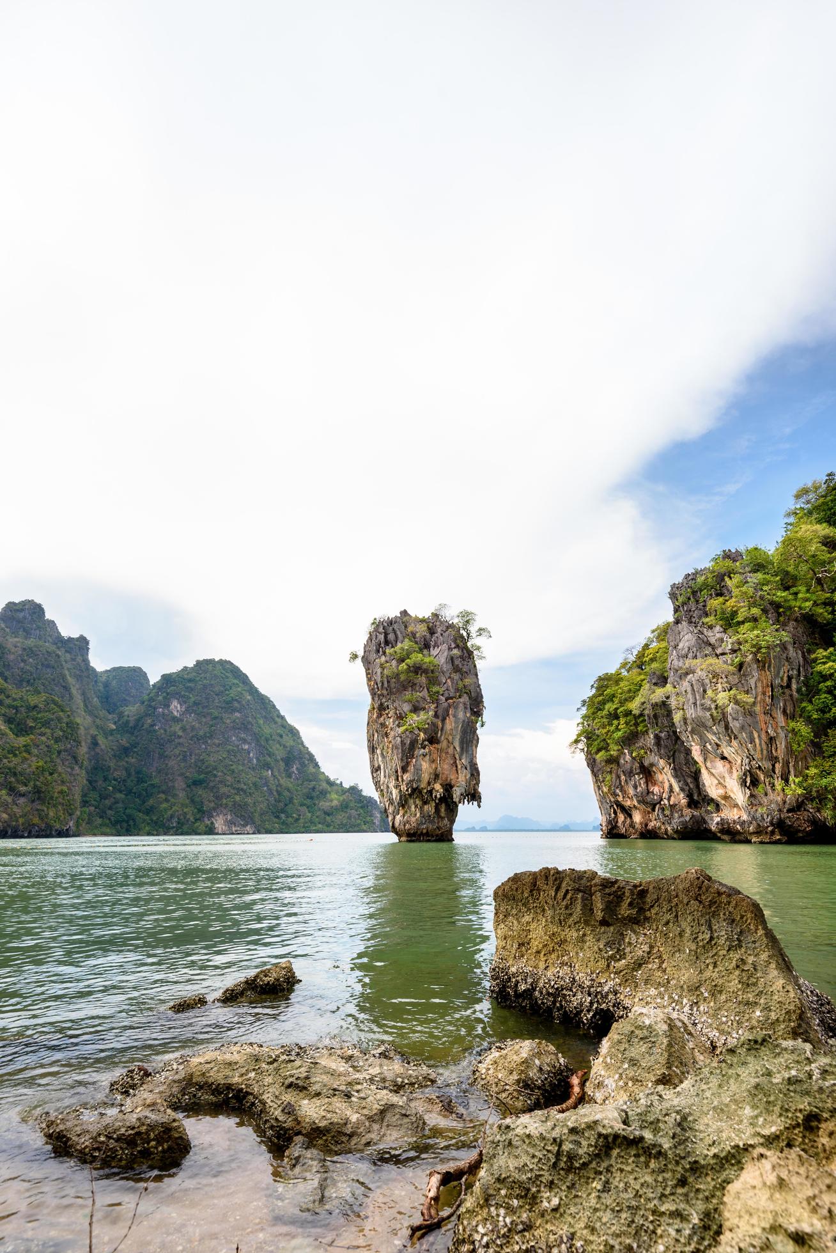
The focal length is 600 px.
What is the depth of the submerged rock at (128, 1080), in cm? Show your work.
Endpoints: (113, 1094), (147, 1067)
Physical size: about 39.1 cm
Size in pixels = sqrt((147 - 113)^2 + (1094 - 1067)^2) = 43 px
Distance from the camera = focal length * physical size / size in pixels = 600 * 39.1 / 43 = 545.6 cm
